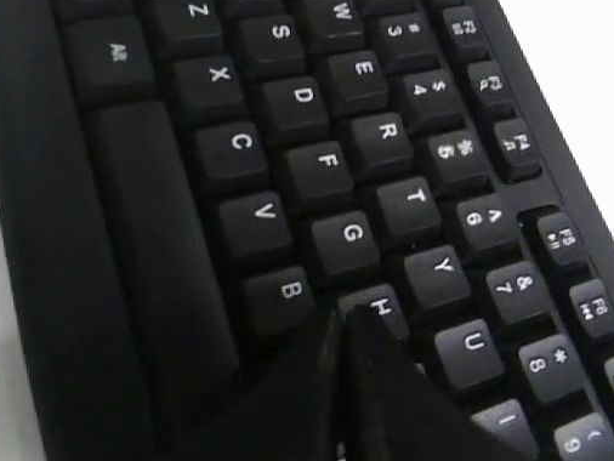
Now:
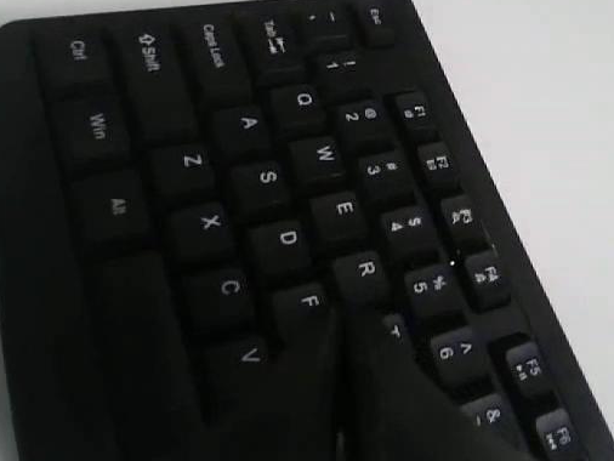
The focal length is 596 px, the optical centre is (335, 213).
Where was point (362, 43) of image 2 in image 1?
out of view
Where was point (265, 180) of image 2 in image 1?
[277, 34]
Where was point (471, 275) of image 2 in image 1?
[500, 143]
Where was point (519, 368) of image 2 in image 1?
[552, 237]
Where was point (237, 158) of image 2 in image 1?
[247, 10]
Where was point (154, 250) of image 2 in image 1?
[159, 100]
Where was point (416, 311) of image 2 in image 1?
[442, 176]
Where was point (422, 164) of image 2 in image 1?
[448, 27]
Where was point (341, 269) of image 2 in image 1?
[361, 130]
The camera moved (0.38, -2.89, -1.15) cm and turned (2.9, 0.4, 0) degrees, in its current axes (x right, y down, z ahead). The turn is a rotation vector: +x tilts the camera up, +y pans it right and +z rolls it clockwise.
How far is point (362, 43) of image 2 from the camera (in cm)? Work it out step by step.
Match in image 1: out of view, so can't triangulate
Depth by eye ≈ 20.2 cm
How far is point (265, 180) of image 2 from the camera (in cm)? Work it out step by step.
Match in image 1: (277, 34)
Lens distortion: small
With the camera's turn undone = (277, 34) rotated by (-2.9, -0.4, 0) degrees = (274, 66)
Parallax in y = 66 - 180 = -114 px
Pixels from centre = 66 - 213 = -147 px
Depth = (focal length * move down - pixels from centre * move ahead) / parallax = (596 * (-2.89) - (-147) * (-1.15)) / (-114) = (-1722.44 - 169.05) / (-114) = -1891.49 / (-114) = 16.6 cm
